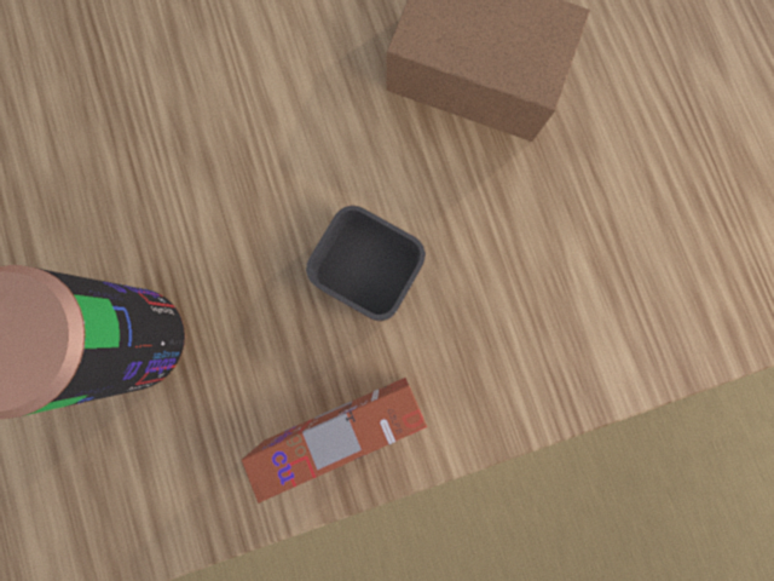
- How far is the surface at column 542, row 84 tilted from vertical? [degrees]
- 90 degrees
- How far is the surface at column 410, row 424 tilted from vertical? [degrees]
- 90 degrees
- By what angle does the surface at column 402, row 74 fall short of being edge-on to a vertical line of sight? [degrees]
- 0 degrees
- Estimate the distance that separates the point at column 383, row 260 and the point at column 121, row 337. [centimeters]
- 17.2 centimeters
